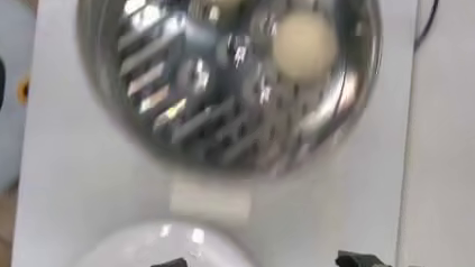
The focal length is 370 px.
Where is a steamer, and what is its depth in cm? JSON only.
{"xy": [218, 132], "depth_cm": 41.6}
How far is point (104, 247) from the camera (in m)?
0.517
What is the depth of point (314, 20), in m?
0.401
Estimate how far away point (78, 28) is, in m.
0.331
